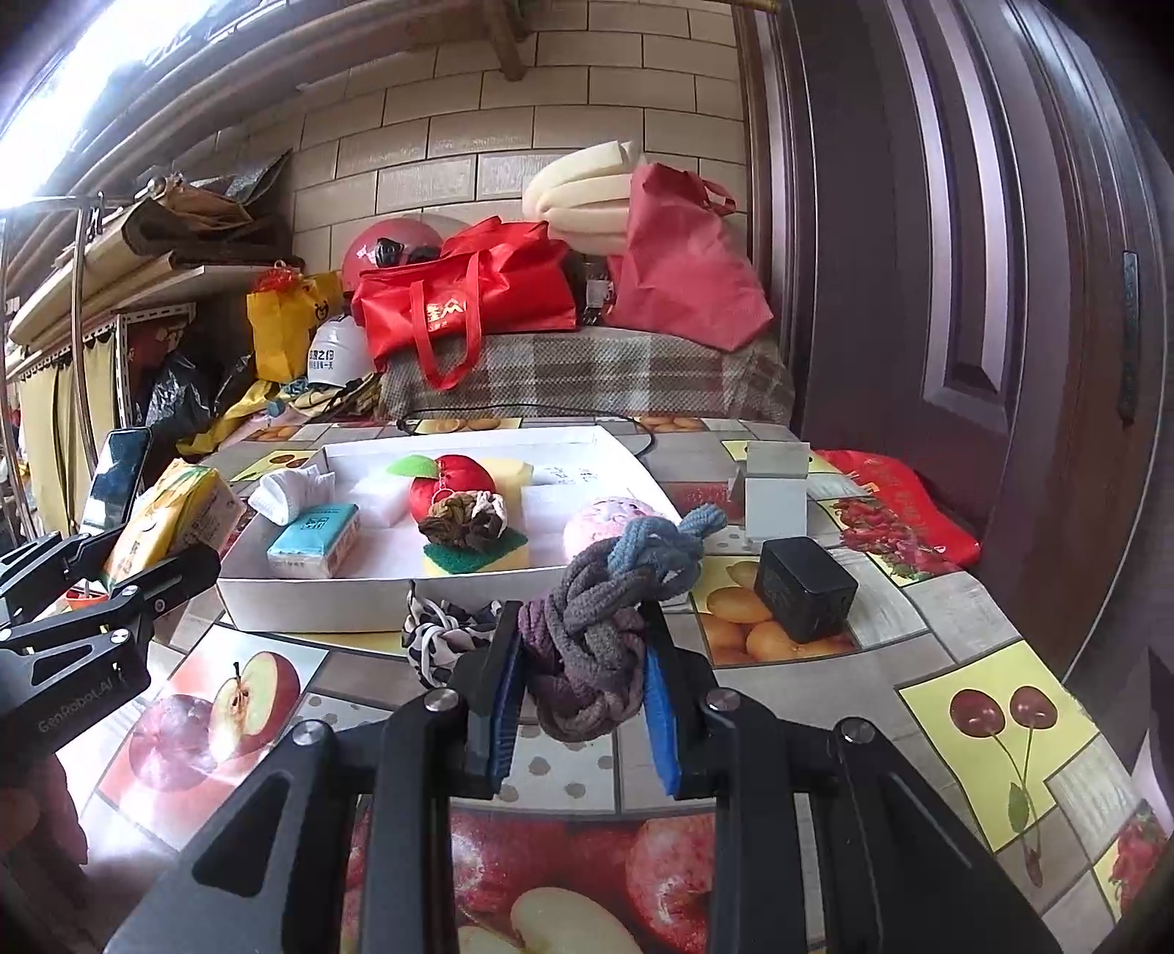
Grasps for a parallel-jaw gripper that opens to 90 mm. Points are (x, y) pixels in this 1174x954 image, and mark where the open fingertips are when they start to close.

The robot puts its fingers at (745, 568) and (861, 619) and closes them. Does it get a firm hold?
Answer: Yes

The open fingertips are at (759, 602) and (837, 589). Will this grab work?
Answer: Yes

